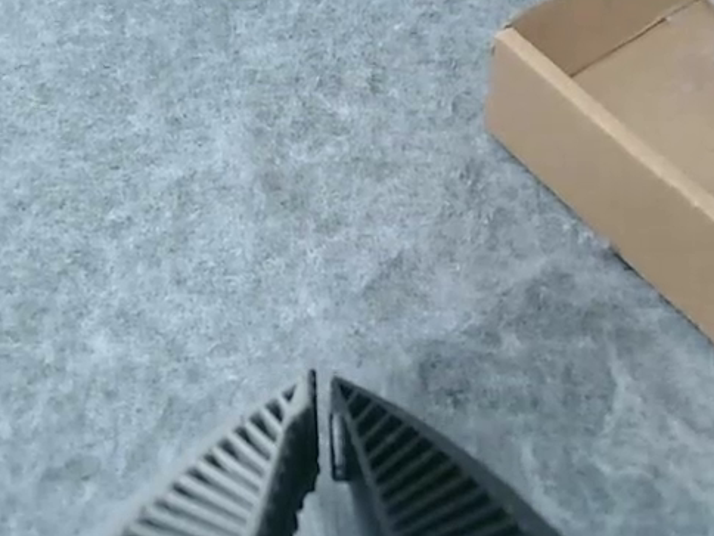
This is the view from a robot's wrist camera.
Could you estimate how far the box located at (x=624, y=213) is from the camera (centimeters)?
18.0 cm
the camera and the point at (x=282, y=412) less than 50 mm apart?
no
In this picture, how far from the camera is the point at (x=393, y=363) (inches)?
7.4 in
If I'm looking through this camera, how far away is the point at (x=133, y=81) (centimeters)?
23.9 cm
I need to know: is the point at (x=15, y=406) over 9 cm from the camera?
yes
